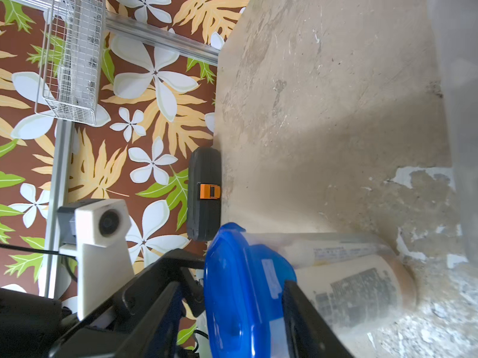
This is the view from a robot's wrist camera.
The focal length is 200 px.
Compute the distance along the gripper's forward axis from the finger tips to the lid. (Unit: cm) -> 1.2 cm
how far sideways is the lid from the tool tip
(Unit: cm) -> right: 0.9 cm
